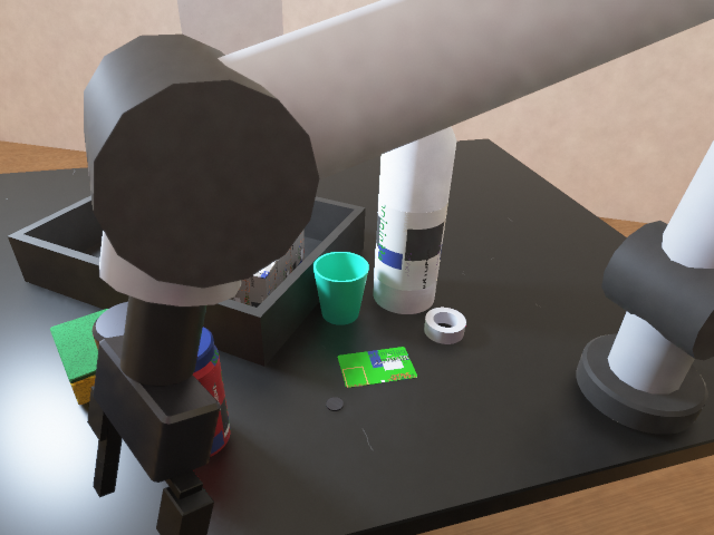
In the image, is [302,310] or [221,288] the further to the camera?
[302,310]

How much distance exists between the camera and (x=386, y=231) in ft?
2.139

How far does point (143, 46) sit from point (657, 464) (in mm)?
593

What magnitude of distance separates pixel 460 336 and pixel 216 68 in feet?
1.663

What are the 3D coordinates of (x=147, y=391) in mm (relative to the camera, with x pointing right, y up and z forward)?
(-117, -69, 289)

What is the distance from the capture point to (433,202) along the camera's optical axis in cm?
61.8

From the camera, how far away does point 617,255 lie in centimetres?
52.7

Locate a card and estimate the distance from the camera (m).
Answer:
(376, 367), 0.619 m

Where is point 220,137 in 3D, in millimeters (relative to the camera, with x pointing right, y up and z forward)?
(-57, 54, 217)

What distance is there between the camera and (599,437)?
1.783 feet

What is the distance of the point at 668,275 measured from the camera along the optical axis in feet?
1.594

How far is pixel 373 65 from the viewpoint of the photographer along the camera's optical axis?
0.814 ft

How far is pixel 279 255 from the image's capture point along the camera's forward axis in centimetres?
26.0

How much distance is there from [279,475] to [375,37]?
1.324 feet

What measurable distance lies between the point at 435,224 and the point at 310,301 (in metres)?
0.195

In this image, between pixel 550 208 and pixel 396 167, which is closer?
pixel 396 167

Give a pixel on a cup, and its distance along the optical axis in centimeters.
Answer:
(340, 293), 64.5 centimeters

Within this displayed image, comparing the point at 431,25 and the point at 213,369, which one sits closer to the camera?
the point at 431,25

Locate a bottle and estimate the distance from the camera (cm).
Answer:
(412,222), 62.8 cm

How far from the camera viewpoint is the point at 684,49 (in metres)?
2.369
